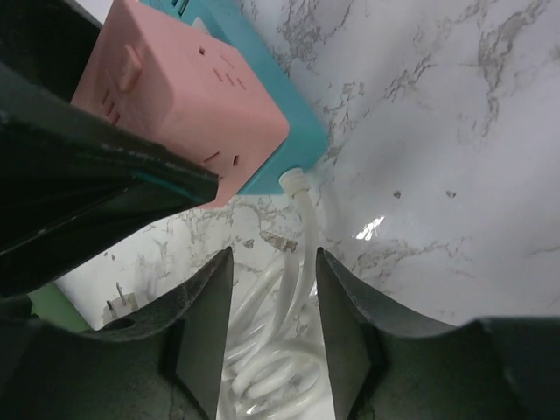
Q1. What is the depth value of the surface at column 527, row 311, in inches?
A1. 5.2 in.

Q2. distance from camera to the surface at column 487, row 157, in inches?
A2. 5.5 in.

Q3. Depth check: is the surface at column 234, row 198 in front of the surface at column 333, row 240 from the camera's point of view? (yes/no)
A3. No.

